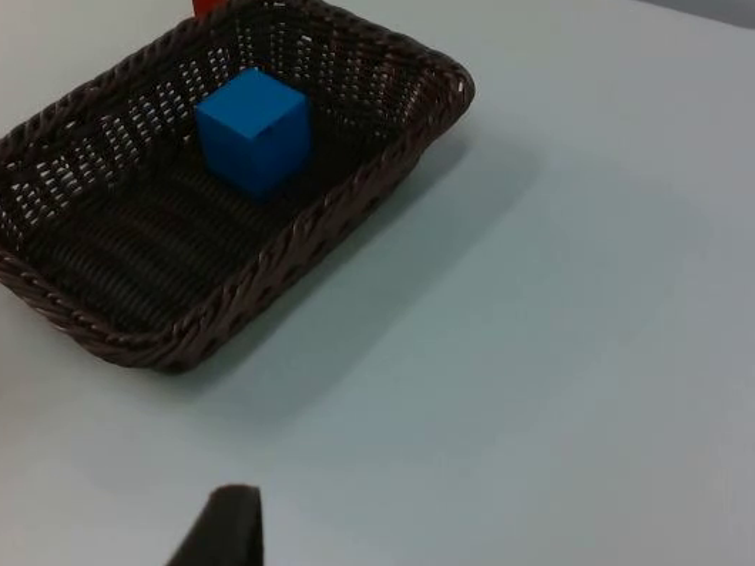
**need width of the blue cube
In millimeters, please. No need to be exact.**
78

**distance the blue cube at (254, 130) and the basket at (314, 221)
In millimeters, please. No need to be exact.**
81

